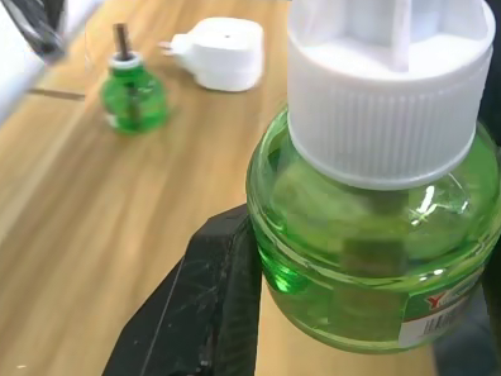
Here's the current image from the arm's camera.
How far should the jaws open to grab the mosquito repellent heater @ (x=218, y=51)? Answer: Around 8.1 cm across.
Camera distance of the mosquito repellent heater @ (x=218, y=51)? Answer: Approximately 40.7 cm.
